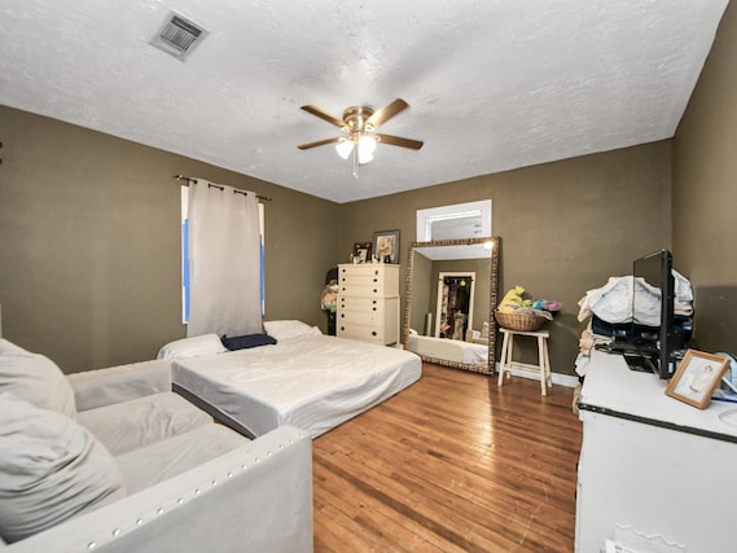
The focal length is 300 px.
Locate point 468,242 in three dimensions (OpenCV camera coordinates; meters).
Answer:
(1.22, -0.42, 3.81)

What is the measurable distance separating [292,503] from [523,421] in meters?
2.08

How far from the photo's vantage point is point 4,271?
2.22 meters

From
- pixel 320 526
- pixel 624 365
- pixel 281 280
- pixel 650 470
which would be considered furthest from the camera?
pixel 281 280

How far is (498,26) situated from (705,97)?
4.39 feet

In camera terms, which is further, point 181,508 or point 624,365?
point 624,365

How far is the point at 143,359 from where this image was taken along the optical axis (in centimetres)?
291

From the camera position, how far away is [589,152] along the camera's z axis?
10.2 ft

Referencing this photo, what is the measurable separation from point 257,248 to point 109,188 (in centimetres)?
153

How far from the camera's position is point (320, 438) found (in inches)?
82.5

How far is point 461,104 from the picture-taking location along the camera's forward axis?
2243mm

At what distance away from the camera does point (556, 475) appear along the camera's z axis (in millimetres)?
1783

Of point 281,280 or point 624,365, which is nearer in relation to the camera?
point 624,365

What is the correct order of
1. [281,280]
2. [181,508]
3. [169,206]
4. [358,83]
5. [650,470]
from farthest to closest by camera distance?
[281,280] → [169,206] → [358,83] → [650,470] → [181,508]

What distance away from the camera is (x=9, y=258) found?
7.35ft

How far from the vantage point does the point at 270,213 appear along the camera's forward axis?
4.04m

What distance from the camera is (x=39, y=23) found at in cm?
150

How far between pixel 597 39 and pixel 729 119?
28.5 inches

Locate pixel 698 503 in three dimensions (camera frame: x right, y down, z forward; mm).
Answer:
(1007, 693, 968)

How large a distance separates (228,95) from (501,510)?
3014 mm

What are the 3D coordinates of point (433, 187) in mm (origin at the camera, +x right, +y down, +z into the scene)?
(865, -1220, 4150)

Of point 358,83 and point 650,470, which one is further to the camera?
point 358,83

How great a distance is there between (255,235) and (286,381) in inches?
85.2
